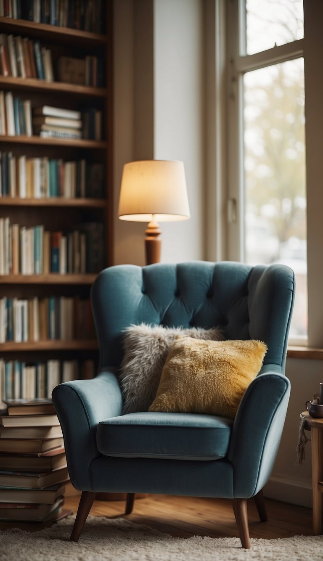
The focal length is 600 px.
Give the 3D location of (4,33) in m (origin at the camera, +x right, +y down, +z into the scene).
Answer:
(-0.85, -1.33, 3.21)

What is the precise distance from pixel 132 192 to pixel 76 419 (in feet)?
3.71

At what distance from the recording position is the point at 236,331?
2576 millimetres

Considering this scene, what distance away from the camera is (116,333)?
2.65 metres

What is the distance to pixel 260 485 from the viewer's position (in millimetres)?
2113

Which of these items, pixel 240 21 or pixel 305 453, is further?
pixel 240 21

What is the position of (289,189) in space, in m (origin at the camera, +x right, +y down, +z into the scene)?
(0.67, -0.48, 3.14)

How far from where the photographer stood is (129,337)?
8.44ft

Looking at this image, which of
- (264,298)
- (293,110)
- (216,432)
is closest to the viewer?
(216,432)

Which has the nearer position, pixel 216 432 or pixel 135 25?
pixel 216 432

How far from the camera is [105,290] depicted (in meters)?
2.67

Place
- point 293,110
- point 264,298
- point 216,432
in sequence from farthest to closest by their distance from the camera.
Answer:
point 293,110 > point 264,298 > point 216,432

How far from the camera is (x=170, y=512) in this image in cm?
265

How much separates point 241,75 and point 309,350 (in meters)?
1.63

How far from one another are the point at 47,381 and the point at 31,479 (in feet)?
2.52

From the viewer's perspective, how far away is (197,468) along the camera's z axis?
206cm

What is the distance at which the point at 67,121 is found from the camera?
129 inches

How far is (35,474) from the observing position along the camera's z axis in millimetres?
2498

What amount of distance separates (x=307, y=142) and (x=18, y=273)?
1.63m

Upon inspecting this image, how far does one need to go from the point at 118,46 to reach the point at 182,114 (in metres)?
0.54

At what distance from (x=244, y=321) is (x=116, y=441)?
0.82m

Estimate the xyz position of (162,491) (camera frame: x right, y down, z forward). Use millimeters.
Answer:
(5, 741, 2092)

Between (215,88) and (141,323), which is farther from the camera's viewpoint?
(215,88)
